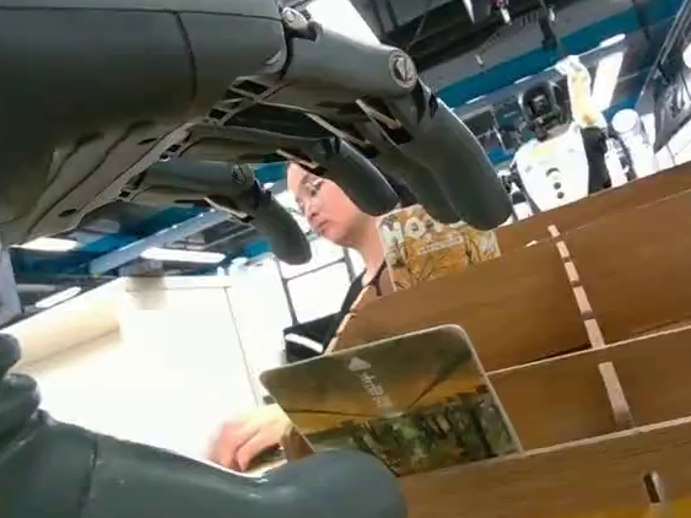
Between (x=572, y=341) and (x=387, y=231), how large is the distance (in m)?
0.085

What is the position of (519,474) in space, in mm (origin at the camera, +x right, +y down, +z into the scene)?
(36, 44, 104)

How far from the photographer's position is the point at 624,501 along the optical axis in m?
0.100

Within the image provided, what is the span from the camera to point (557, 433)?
12.3 centimetres

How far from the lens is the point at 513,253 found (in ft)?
0.641

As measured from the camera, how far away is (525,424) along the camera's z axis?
12.5 cm

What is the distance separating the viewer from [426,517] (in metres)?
0.113

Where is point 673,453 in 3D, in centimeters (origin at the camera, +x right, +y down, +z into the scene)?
(6.3, 3.7, 9.5)

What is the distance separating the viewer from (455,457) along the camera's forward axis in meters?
0.108

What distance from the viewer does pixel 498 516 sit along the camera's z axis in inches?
4.26

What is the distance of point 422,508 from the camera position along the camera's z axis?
11.3 centimetres

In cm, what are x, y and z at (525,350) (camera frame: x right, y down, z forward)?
(7.0, 3.5, 19.8)

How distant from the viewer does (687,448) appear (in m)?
0.094
